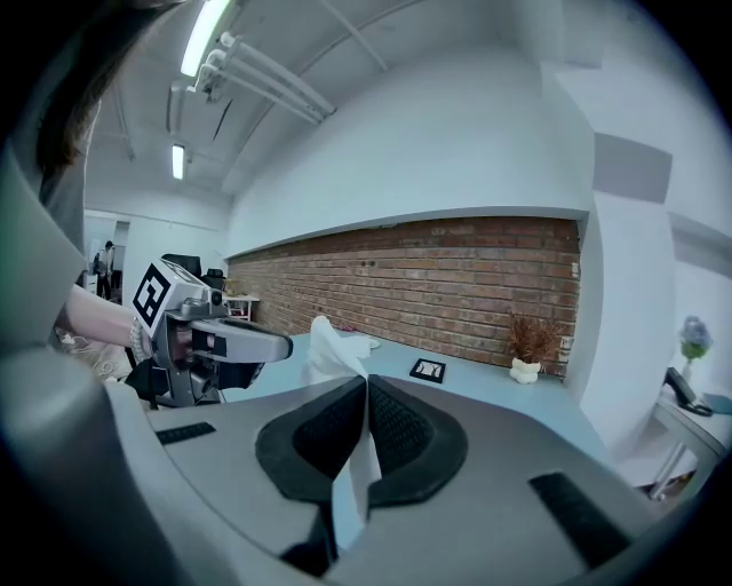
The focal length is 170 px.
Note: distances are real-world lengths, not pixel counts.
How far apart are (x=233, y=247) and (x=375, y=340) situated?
3.529 m

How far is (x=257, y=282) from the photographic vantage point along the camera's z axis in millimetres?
2197

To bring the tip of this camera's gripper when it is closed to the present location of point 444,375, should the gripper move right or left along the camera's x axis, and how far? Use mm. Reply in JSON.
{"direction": "right", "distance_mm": 281}

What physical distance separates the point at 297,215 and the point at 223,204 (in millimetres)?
4105

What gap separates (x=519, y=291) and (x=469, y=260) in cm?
26.6

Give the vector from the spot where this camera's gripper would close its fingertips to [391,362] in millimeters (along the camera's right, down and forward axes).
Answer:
(100, 230, 556)

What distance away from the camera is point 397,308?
0.952 metres

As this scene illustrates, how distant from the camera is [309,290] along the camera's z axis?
4.714ft

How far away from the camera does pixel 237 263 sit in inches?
120.18

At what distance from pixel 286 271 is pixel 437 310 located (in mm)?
1515

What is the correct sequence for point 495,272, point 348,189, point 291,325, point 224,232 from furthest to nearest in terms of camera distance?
point 224,232 > point 291,325 > point 348,189 > point 495,272

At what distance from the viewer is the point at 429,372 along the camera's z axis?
1.870 feet

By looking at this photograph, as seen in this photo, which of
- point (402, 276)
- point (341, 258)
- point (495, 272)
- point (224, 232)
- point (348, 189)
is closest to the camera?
point (495, 272)

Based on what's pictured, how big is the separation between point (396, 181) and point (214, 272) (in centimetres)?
405.3

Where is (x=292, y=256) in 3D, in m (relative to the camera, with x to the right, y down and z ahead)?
(-0.775, -0.356, 1.648)

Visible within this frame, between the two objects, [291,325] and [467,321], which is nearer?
[467,321]

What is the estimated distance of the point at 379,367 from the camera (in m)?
0.608

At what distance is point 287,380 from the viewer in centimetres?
45.2

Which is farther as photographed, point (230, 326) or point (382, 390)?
point (230, 326)

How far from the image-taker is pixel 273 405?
0.062 metres

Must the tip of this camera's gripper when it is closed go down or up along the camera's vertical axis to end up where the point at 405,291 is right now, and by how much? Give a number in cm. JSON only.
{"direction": "up", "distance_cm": 5.7}

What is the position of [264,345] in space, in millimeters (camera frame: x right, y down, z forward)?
(-104, 53, 154)

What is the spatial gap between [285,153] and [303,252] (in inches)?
61.69

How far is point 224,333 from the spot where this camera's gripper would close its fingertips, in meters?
0.136

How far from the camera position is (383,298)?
1008 millimetres

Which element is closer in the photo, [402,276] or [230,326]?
[230,326]

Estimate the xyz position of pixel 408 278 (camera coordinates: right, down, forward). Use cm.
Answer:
(21.9, -7.3, 92.3)
